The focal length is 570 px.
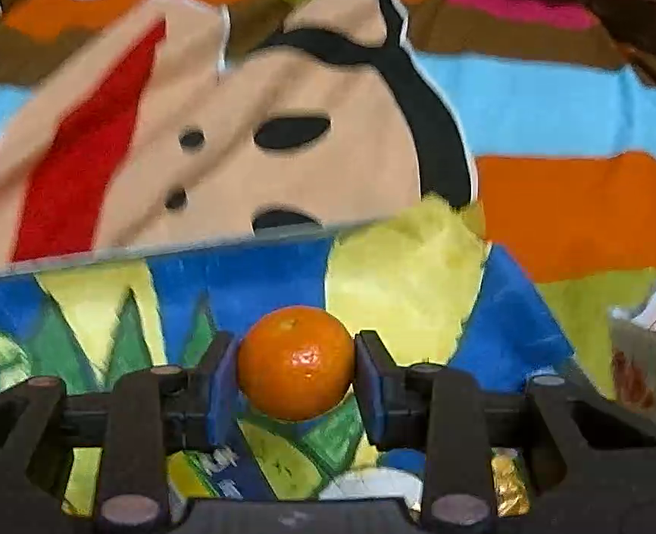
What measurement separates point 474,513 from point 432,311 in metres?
0.240

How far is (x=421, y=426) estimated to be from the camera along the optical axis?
0.108 meters

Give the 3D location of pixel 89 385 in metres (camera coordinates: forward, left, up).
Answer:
(0.231, 0.105, -0.055)

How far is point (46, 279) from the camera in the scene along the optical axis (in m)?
0.236

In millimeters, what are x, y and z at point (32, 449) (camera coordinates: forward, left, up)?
(71, 42, -28)

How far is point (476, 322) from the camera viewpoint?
0.291 m

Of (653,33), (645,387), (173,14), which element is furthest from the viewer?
(653,33)

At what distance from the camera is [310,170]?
32.2 centimetres

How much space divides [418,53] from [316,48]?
0.076 m

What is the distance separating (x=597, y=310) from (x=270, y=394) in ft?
0.778

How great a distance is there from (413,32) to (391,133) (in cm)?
9.3

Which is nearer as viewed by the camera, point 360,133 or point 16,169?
point 16,169

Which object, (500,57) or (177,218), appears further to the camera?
(500,57)

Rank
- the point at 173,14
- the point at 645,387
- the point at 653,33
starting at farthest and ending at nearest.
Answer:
1. the point at 653,33
2. the point at 173,14
3. the point at 645,387

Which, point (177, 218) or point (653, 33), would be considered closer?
point (177, 218)

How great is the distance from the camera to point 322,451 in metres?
0.238

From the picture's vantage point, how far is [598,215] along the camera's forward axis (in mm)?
335

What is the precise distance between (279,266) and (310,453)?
0.097 metres

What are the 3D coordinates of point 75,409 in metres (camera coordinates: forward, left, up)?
(0.093, 0.046, -0.027)

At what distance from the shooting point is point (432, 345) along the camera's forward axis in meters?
0.288

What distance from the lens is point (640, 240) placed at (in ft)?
1.077

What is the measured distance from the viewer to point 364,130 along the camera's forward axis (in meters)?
0.340

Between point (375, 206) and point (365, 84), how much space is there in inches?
3.48
